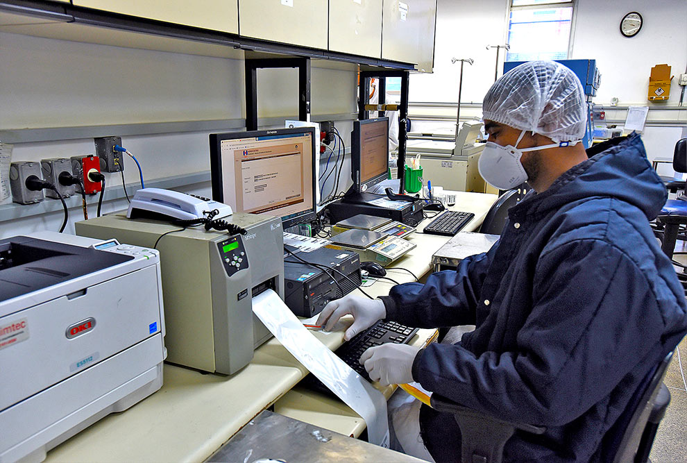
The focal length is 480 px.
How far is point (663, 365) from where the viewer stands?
0.87 meters

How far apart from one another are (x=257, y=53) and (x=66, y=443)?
1.42 m

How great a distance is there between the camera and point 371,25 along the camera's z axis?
2.10 m

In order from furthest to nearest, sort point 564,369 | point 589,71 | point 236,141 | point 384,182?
point 589,71 > point 384,182 > point 236,141 > point 564,369

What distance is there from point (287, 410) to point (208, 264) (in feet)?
1.28

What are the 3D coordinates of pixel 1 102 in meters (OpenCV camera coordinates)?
(-0.86, -0.32, 1.22)

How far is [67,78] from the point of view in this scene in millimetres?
1361

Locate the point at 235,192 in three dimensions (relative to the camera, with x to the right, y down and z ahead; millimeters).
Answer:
(-326, -117, 1465)

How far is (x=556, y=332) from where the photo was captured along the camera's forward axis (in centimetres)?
88

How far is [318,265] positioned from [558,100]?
30.3 inches

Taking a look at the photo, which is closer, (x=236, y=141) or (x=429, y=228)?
(x=236, y=141)

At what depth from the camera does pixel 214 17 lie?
50.8 inches

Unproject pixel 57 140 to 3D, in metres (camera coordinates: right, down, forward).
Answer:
(-0.80, -0.25, 1.36)

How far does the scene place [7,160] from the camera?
1.24 meters

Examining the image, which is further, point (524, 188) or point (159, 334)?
point (524, 188)

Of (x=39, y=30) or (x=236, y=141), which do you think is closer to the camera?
(x=39, y=30)

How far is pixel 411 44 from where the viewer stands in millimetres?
2564

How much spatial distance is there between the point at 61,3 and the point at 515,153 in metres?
1.04

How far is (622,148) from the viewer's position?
1.01m

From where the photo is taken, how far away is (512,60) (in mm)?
5891

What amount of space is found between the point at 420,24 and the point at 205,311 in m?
2.17

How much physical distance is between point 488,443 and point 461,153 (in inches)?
105

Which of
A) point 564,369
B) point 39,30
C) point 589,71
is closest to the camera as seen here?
point 564,369
